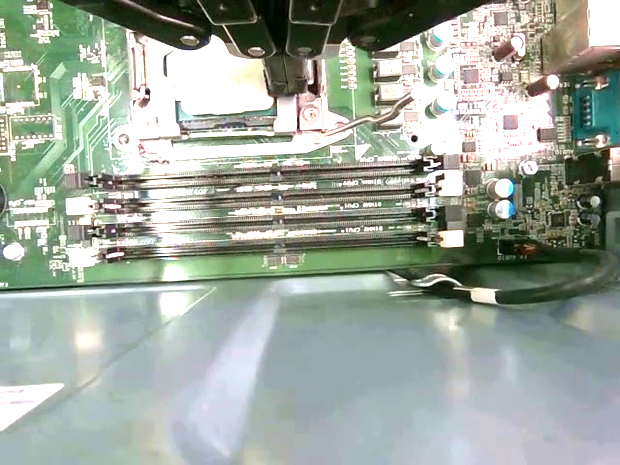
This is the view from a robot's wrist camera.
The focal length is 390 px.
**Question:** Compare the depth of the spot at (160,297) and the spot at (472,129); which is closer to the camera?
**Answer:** The spot at (160,297).

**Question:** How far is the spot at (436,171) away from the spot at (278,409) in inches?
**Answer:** 4.8 in.

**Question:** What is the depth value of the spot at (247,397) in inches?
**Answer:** 2.6 in.

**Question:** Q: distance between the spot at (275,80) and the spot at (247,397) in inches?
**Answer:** 4.5 in.

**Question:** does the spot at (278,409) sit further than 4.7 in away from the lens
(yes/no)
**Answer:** No.

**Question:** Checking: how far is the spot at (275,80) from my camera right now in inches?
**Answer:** 5.7 in.

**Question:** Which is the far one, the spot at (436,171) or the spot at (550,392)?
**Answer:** The spot at (436,171).

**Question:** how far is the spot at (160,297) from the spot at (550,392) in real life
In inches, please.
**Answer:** 5.0 in.

